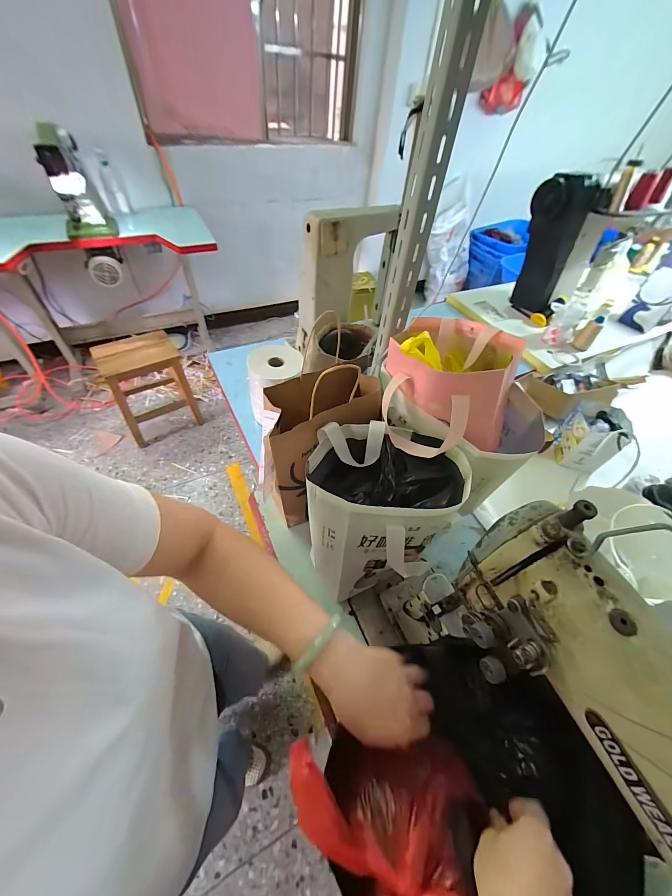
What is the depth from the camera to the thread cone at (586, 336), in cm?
115.3
